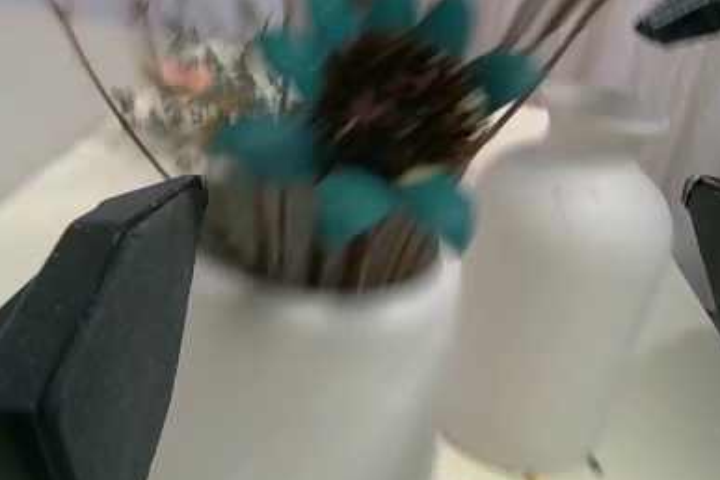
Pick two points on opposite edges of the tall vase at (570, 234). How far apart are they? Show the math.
Physical size ≈ 14.4 cm
Edge pixels: (526, 469), (598, 89)
Size in pixels = sqrt((598 - 526)^2 + (469 - 89)^2) = 387 px
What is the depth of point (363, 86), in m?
0.12
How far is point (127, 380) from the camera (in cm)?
7.3
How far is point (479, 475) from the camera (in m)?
0.27
